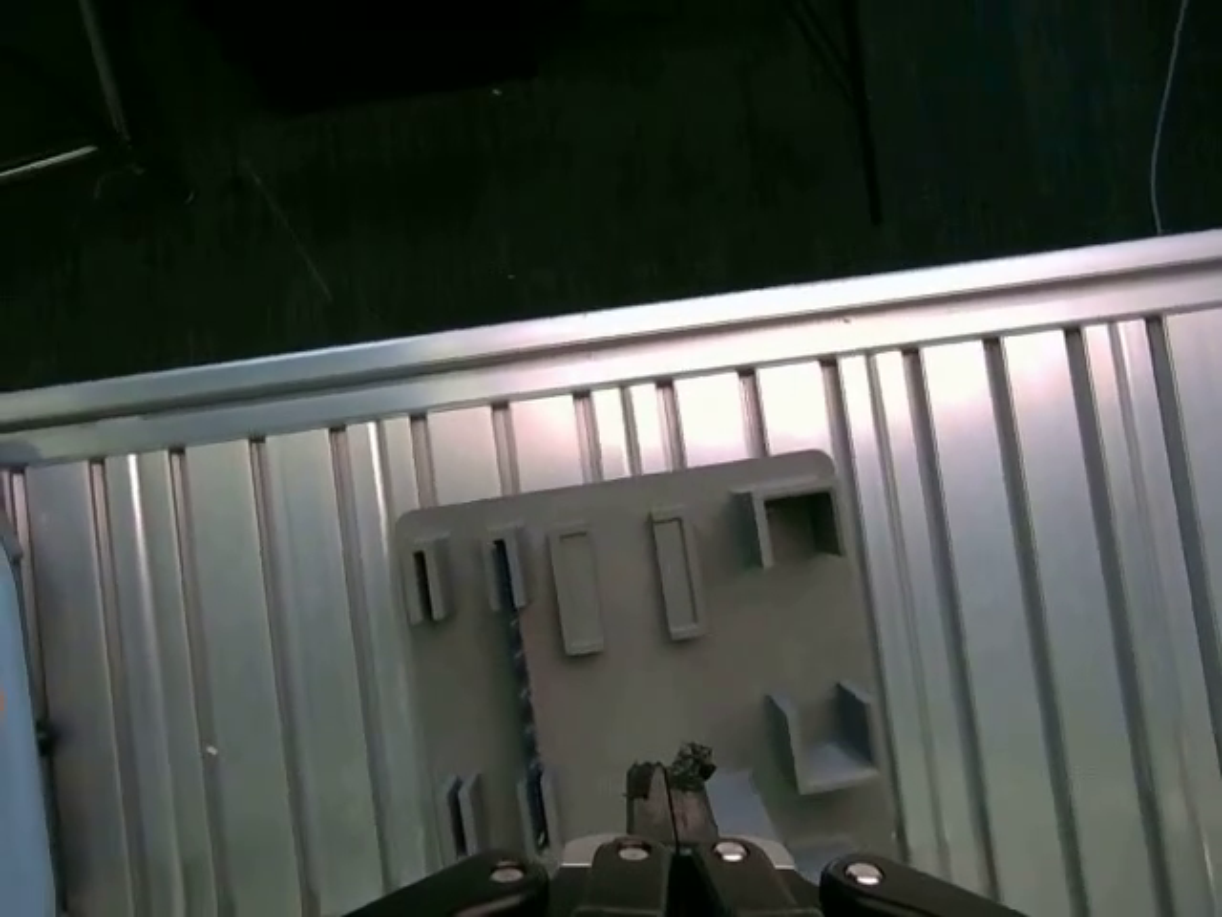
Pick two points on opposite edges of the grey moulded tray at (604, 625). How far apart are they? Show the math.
Physical size ≈ 21.2 cm
Edge pixels: (420, 720), (873, 652)
Size in the image = √((873 - 420)² + (720 - 652)²) = 458 px
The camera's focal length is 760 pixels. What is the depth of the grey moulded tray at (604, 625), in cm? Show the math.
Depth = focal length · physical size / size in the image = 760 · 21.2 / 458 = 35.2 cm
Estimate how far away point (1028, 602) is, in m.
0.36
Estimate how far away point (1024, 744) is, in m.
0.35
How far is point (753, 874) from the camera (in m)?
0.11
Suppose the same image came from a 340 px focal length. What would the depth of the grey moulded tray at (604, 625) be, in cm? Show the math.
Depth = focal length · physical size / size in the image = 340 · 21.2 / 458 = 15.7 cm
